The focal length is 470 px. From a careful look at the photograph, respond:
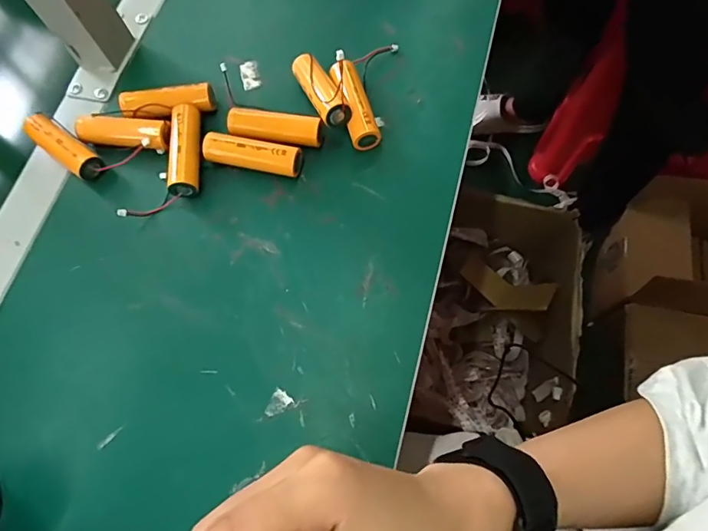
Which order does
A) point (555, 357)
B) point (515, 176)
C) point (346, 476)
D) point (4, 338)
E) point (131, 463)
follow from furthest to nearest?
point (515, 176) → point (555, 357) → point (4, 338) → point (131, 463) → point (346, 476)

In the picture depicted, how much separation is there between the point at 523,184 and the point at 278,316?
0.99m

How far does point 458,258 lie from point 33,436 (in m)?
0.66

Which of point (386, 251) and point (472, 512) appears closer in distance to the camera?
point (472, 512)

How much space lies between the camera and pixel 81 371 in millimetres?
321

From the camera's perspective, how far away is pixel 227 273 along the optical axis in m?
0.34

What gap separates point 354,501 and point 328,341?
15.2 cm

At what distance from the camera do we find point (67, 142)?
36.3cm

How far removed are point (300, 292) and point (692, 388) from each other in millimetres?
246

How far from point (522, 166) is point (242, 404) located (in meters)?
1.04

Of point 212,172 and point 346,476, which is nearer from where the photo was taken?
point 346,476

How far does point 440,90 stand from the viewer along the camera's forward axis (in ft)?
1.25

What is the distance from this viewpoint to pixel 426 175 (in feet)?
1.17

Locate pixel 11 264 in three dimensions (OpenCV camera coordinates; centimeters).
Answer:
(-25.4, -0.1, 35.1)

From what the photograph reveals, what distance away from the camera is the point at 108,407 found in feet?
1.02

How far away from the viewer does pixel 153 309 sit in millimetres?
334

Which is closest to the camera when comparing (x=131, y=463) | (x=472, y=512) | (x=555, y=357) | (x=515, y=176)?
(x=472, y=512)

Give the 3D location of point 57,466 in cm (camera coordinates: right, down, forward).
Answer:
(-19.1, 12.9, 30.5)

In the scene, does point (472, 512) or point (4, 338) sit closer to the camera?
point (472, 512)

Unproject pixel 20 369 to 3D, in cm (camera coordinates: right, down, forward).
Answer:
(-22.7, 7.1, 32.2)

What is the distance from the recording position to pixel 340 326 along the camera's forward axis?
0.32 meters

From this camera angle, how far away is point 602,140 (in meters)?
0.92

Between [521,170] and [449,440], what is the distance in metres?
0.86
